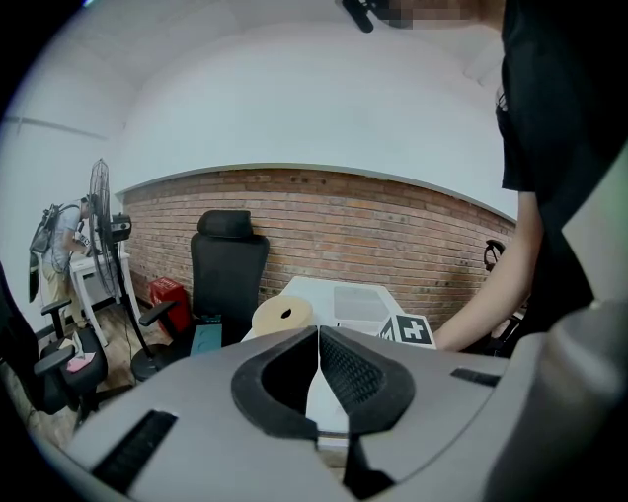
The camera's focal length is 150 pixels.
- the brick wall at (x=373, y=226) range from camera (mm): 908
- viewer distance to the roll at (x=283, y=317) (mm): 422
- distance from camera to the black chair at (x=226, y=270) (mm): 844
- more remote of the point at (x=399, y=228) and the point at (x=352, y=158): point at (x=399, y=228)
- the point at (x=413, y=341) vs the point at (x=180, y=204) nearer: point at (x=413, y=341)
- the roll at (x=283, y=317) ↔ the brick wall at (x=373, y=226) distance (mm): 767
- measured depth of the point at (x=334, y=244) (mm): 945
